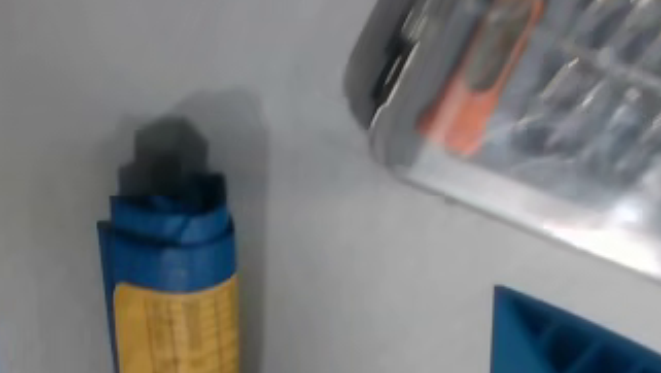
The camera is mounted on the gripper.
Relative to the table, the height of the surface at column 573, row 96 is 1.7 cm.
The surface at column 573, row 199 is 1.7 cm above the table.
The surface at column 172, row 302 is 3.3 cm above the table.
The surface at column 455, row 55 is 1.6 cm above the table.
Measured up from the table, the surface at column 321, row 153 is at 0.0 cm.
